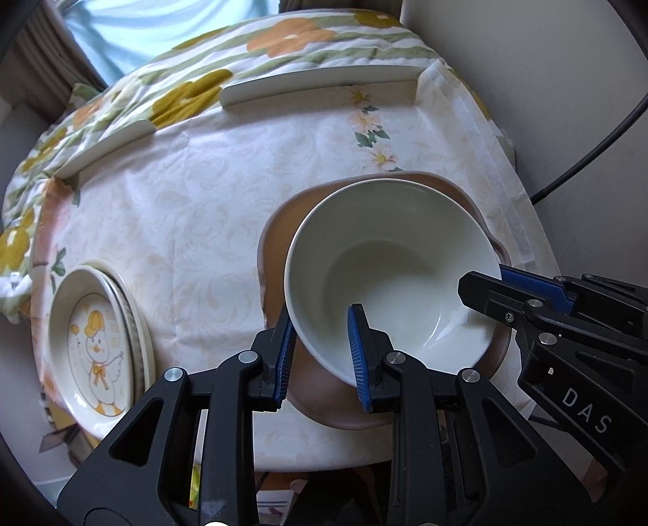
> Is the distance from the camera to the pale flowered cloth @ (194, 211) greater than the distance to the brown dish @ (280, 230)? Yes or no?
yes
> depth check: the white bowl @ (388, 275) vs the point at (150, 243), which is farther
point at (150, 243)
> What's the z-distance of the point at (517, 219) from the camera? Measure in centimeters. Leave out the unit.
16.6
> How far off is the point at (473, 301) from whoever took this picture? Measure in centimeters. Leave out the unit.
10.6
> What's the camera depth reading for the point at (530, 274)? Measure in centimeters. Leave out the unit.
9.4
